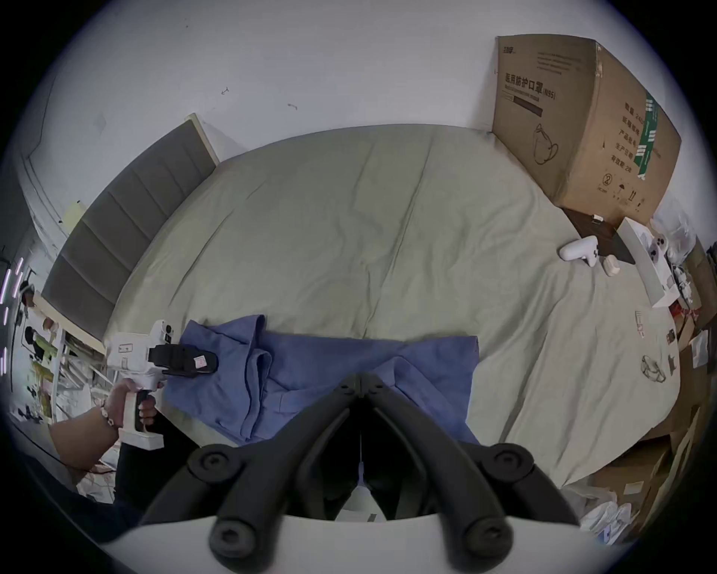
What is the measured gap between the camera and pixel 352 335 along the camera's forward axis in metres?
0.281

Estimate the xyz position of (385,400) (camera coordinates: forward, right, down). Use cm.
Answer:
(7.9, 1.1, 4.6)

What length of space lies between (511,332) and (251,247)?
504mm

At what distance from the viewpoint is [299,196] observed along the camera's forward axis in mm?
496

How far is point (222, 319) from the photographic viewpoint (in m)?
0.329

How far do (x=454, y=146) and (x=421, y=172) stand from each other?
9.92 inches

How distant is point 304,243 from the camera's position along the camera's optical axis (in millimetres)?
395

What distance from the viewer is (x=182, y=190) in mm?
759

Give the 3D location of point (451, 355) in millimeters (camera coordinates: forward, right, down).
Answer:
(234, 113, 82)

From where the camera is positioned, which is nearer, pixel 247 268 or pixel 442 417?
pixel 442 417

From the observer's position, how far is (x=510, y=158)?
51.2 centimetres

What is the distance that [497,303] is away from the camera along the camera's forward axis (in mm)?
270

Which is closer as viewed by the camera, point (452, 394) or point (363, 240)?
point (452, 394)

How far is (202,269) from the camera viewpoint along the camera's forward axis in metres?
0.417

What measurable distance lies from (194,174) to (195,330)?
1.036m

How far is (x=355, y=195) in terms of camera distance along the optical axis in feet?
1.500

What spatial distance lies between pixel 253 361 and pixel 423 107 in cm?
107.1

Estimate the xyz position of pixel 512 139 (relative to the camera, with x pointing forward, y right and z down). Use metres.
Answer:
(0.524, 0.580, -0.554)

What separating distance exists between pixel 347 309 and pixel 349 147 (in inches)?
24.54

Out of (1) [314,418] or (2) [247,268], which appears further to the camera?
(2) [247,268]

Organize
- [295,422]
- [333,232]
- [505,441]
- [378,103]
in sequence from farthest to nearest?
[378,103], [333,232], [505,441], [295,422]

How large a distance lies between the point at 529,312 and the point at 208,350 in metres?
0.511

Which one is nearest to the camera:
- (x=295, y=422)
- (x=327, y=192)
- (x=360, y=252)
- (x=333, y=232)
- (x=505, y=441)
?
(x=295, y=422)
